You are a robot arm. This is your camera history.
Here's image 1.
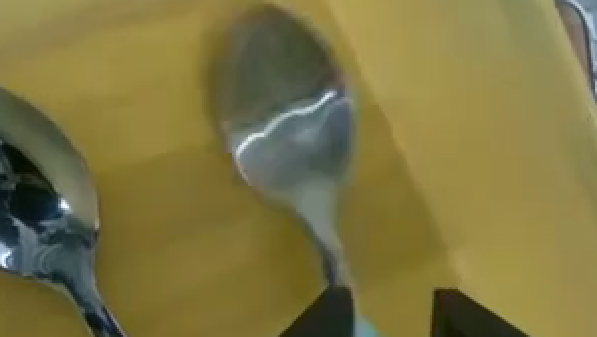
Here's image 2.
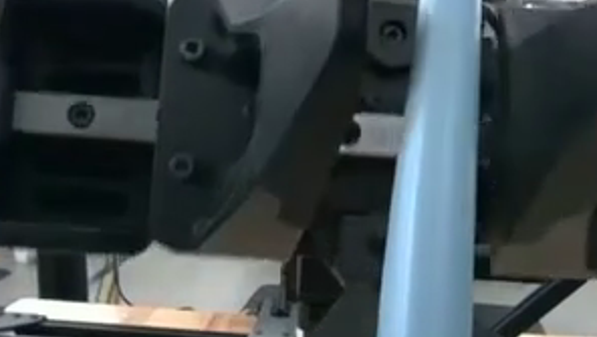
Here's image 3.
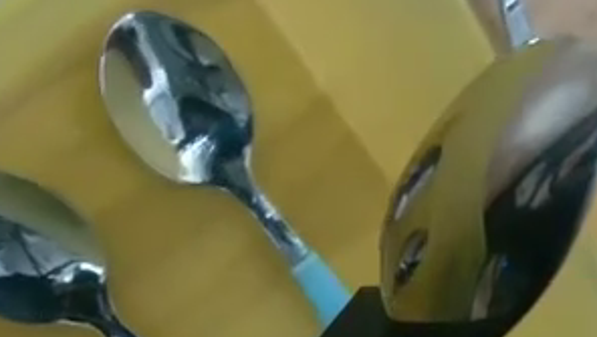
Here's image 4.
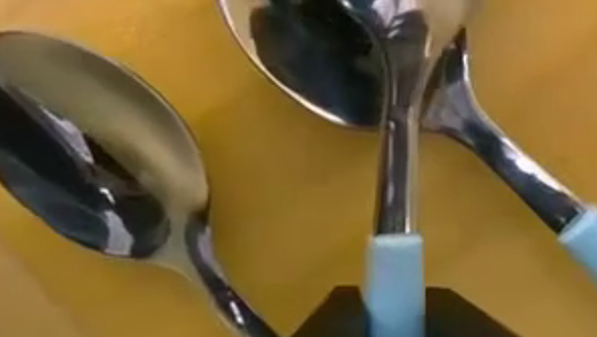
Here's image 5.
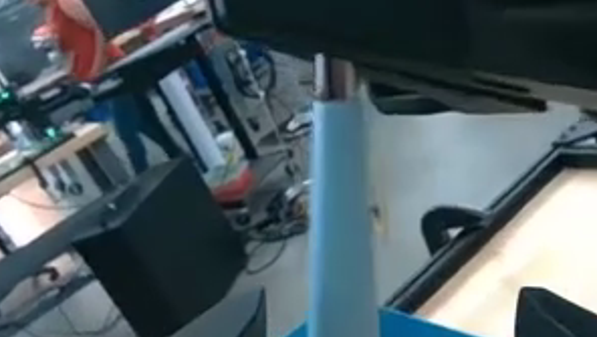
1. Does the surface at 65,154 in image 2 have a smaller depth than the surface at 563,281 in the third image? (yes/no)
Yes
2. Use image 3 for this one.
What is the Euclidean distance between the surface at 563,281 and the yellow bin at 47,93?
15.5 cm
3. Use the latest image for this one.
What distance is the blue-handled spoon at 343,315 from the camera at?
11.1 cm
